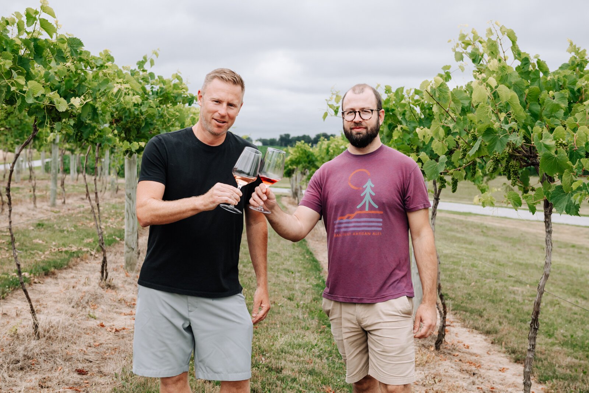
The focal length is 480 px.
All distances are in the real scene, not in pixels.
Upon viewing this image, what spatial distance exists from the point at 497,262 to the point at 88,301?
11872mm

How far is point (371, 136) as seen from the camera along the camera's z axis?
9.57 ft

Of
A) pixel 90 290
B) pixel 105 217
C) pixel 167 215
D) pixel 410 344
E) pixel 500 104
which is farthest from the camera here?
pixel 105 217

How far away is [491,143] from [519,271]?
35.5 feet

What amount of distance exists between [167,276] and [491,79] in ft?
8.91

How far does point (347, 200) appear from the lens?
9.43 ft

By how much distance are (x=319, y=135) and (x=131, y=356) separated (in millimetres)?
23010

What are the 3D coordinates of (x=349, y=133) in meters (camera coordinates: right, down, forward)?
(0.34, -0.38, 2.92)

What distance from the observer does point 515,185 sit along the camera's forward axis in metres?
4.20

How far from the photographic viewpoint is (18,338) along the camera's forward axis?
4793mm

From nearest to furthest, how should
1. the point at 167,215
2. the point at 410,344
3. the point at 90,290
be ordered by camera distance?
the point at 167,215, the point at 410,344, the point at 90,290

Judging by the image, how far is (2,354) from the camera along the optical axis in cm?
439

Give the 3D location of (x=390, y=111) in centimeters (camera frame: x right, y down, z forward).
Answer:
(127, -113, 637)

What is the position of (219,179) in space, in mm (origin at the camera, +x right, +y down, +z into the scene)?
(-406, -94, 2598)

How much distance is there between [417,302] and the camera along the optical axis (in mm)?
6957

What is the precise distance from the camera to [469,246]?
57.3ft

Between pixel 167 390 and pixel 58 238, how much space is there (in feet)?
29.6

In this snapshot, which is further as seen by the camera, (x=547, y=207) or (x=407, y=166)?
(x=547, y=207)

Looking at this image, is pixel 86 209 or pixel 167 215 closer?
pixel 167 215

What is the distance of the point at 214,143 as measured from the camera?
2.64m

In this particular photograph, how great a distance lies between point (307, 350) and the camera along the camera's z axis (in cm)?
527

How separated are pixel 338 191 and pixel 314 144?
25.7 metres

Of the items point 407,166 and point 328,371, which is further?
point 328,371
